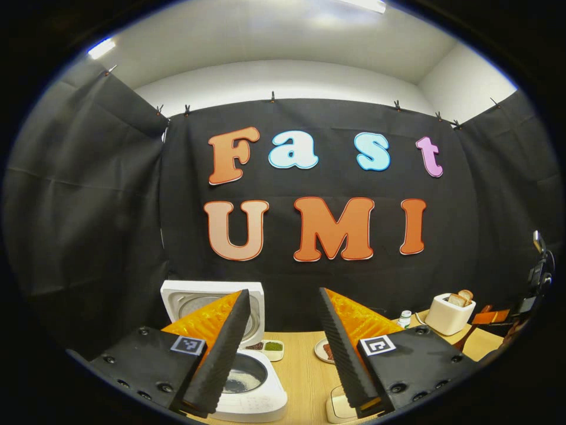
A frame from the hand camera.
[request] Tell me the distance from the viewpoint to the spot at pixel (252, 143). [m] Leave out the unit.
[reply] 0.920
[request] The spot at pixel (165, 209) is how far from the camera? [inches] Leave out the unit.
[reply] 34.9
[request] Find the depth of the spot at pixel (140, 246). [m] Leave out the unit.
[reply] 0.689
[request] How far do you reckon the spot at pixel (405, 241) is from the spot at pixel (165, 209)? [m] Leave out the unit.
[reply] 1.244
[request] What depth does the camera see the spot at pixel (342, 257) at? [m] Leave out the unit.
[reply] 0.786
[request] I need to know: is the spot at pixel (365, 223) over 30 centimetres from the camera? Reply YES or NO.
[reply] YES
